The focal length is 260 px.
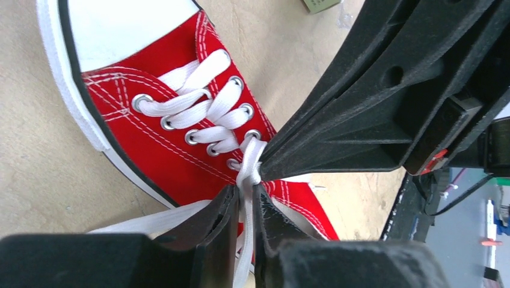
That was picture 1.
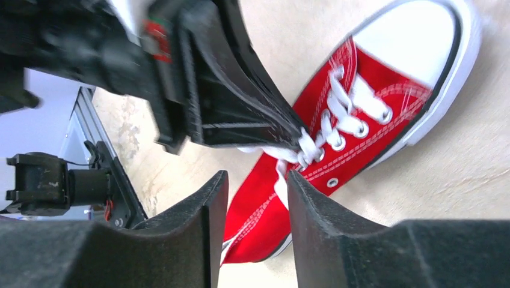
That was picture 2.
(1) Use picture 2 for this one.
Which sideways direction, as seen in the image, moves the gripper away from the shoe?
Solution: left
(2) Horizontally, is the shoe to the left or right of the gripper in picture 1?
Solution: left
